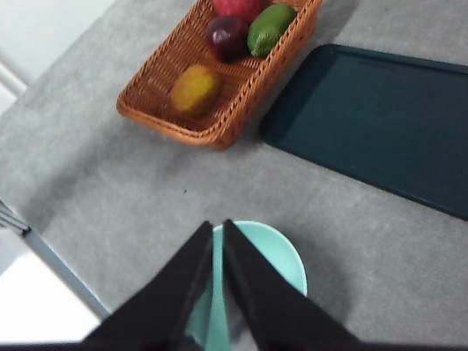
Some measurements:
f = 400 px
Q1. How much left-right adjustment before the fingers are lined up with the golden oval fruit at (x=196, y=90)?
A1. left by 2.5 centimeters

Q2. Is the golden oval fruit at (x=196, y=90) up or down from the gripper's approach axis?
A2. down

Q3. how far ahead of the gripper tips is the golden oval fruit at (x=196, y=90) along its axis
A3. 38.1 centimeters

